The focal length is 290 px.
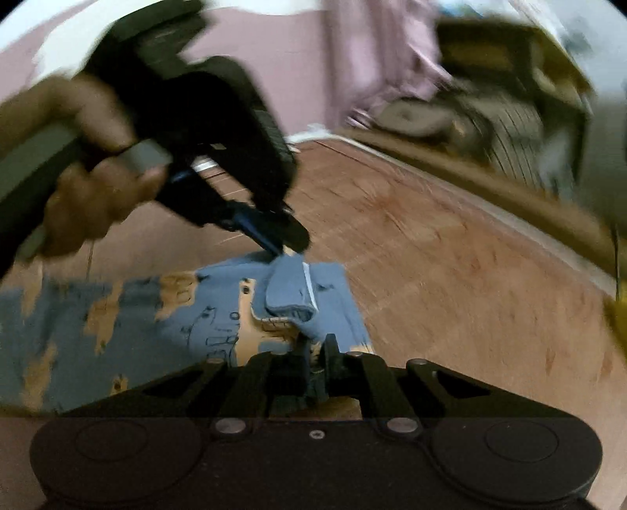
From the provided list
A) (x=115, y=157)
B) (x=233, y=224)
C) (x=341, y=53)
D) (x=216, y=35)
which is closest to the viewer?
(x=115, y=157)

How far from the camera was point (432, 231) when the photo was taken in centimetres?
31.4

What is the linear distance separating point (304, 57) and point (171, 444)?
0.691m

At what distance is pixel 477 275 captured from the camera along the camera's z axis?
25.4 centimetres

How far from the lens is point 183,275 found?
0.872 feet

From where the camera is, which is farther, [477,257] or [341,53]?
[341,53]

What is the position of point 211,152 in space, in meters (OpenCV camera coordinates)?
(-0.054, -0.060, 0.132)

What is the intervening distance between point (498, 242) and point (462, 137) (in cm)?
23.4

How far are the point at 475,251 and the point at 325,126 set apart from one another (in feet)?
1.663

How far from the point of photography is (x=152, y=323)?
0.223m

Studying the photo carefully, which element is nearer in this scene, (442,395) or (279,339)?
(442,395)

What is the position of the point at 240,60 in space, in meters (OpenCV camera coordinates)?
(-0.156, -0.420, 0.463)

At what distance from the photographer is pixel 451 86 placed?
0.507 metres

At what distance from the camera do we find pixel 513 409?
0.181 ft

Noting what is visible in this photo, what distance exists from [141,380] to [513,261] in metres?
0.363

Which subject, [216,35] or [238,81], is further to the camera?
[216,35]

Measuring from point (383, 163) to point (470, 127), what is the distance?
0.173 m

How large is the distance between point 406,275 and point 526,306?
0.396 ft

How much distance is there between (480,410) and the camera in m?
0.057

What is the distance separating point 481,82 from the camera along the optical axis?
1.619 ft

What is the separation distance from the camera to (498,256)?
0.274 m

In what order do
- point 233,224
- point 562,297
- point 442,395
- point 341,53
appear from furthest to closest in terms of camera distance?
point 341,53, point 562,297, point 233,224, point 442,395

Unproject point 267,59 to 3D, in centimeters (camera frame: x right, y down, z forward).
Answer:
(-10.7, -43.7, 48.7)
